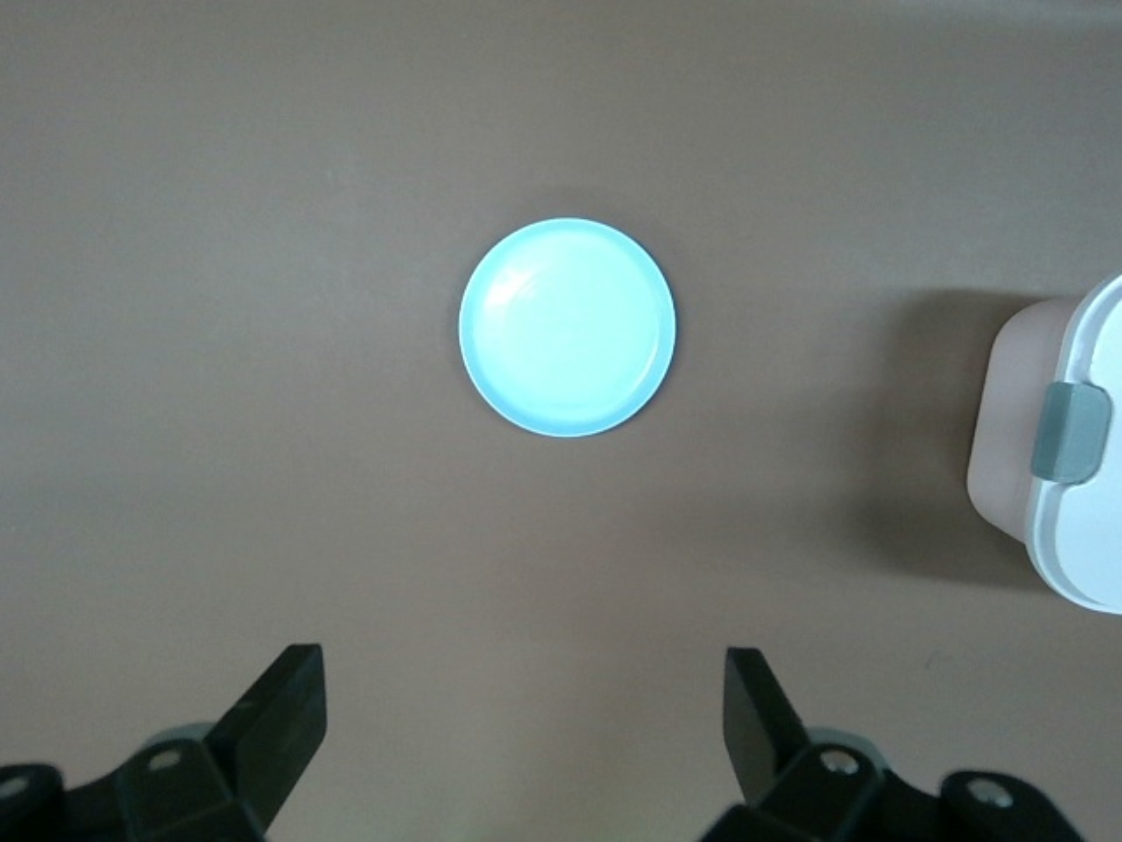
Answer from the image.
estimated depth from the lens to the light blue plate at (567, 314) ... 59.0 centimeters
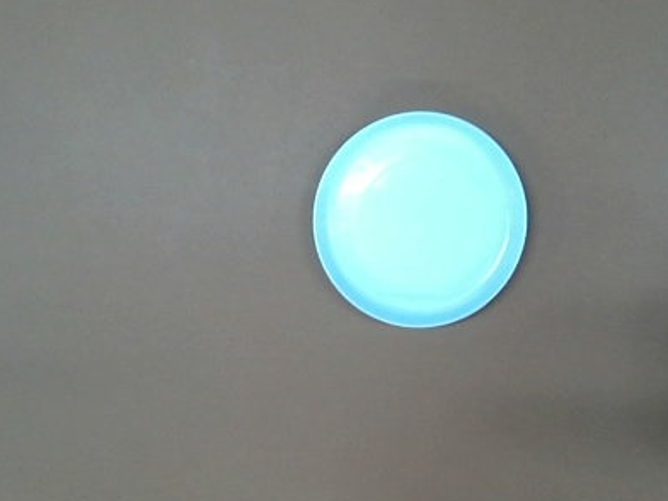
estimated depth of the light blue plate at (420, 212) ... 58.2 centimeters
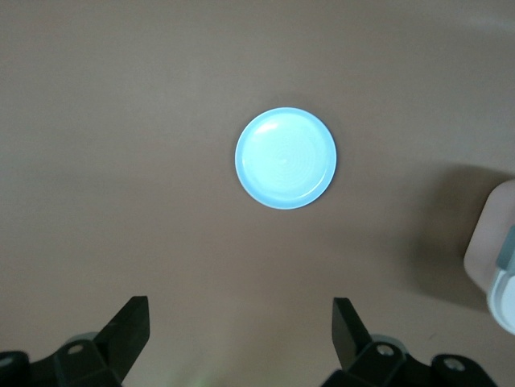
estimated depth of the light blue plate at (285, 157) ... 58.4 centimeters
